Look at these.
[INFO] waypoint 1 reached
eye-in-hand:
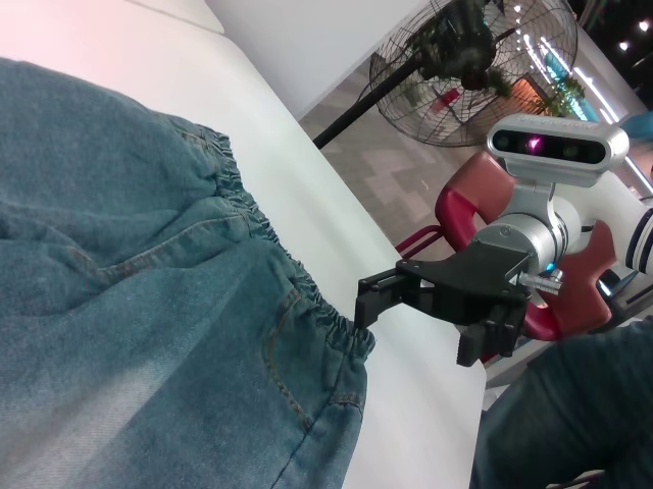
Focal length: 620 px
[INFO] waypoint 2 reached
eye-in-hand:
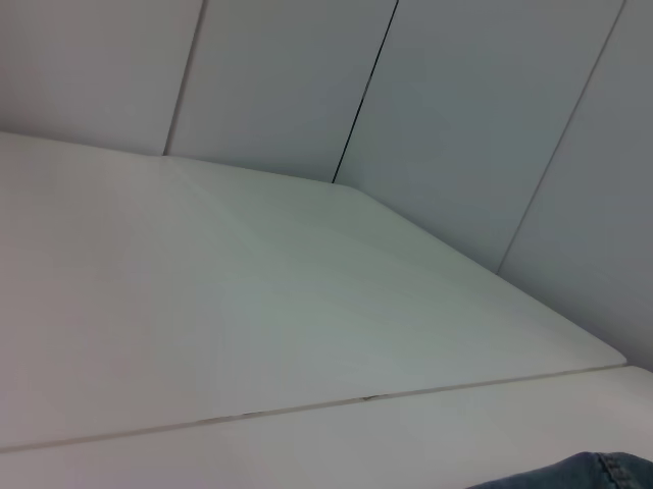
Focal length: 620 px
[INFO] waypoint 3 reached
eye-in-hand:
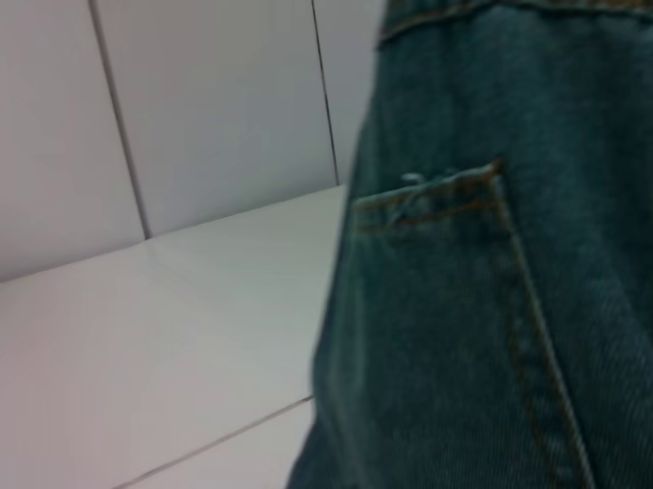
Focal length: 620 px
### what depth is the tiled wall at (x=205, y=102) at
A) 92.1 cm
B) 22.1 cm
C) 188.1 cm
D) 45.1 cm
A

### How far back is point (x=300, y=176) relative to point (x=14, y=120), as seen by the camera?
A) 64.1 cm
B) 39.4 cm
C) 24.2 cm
C

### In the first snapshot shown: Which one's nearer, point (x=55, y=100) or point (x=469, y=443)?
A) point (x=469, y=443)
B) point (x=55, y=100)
B

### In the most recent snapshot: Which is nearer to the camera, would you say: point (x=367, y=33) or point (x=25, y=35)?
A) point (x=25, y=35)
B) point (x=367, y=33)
A

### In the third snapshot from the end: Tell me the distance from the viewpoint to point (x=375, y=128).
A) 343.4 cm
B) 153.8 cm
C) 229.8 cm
A

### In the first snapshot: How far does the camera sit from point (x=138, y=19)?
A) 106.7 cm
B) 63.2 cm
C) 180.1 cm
B

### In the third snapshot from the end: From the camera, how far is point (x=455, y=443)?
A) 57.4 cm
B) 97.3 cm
A

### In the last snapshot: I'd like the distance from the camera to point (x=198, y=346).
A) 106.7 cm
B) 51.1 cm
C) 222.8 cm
B

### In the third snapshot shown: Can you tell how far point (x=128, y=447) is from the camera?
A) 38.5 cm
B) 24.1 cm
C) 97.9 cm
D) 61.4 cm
A

